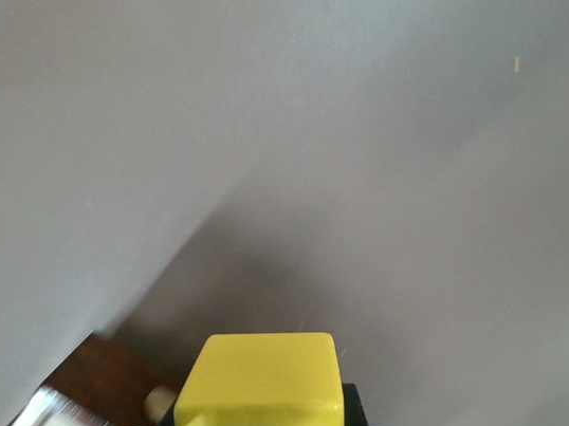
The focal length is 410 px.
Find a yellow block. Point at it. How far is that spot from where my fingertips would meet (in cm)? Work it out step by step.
Where the fingertips would meet: pixel (268, 404), depth ≈ 16.4 cm
Yellow block: pixel (258, 411), depth ≈ 11.1 cm
Ahead = object depth − fingertip depth = 11.1 − 16.4 = -5.3 cm
Right of the fingertips ≈ 0.1 cm
Down from the fingertips ≈ -1.7 cm
Straight-line distance = √(ahead² + right² + down²) = √((-5.3)² + 0.1² + (-1.7)²) = 5.6 cm
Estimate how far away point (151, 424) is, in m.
0.293
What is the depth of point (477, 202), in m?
0.390
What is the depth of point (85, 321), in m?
0.420
